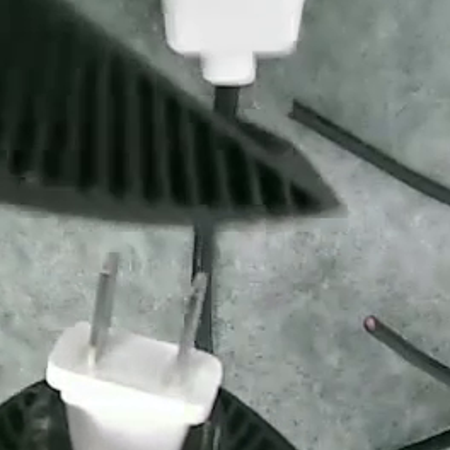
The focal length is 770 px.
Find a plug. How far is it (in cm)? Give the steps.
Pixel: (135, 389)
Edges: (51, 354), (186, 433)
Size in the image = sqrt((186 - 51)**2 + (433 - 354)**2) = 156 px
Actual size ~ 2.4 cm
Distance from the camera = focal length * actual size / size in the image = 770 * 2.4 / 156 = 11.8 cm
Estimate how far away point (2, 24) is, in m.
0.06
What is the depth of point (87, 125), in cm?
7.2
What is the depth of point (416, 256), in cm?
20.2
